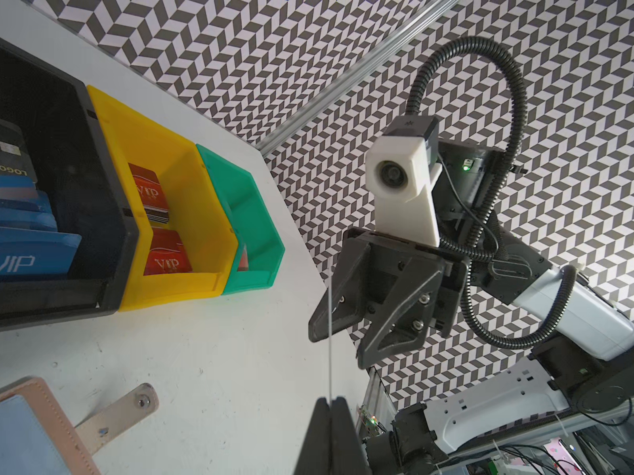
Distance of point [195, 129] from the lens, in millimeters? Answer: I'd estimate 559 millimeters.
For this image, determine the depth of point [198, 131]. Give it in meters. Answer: It's about 0.562 meters away.
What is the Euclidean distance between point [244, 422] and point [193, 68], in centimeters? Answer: Estimated: 59.4 centimeters.
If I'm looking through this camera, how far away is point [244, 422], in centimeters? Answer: It's roughly 30.3 centimeters from the lens.
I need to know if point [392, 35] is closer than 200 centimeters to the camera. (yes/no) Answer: yes
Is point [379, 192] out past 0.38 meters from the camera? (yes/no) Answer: no
